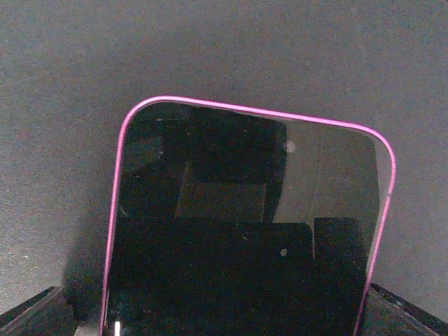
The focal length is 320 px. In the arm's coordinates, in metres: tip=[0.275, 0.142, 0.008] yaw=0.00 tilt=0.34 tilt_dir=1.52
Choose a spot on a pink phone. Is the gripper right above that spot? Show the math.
Pink phone: pixel (247, 240)
Where the gripper would land: (212, 303)
Error right in the picture ≈ 0.010 m
Error up in the picture ≈ 0.020 m
Picture right, in the arm's axes = (cos(yaw), sin(yaw)) = (cos(0.00), sin(0.00)) = (1.000, 0.000)
Picture up, in the arm's axes = (-sin(yaw), cos(yaw)) = (0.000, 1.000)
Move = error right × picture right + error up × picture up = 0.010 × (1.000, 0.000) + 0.020 × (0.000, 1.000) = (0.010, 0.020) m
Goal = tip + move = (0.275, 0.142) + (0.010, 0.020) = (0.285, 0.162) m
Distance to move = √(0.010² + 0.020²) = 0.022 m
Lined up (within 0.02 m)? 0.022 ≥ 0.02, so no
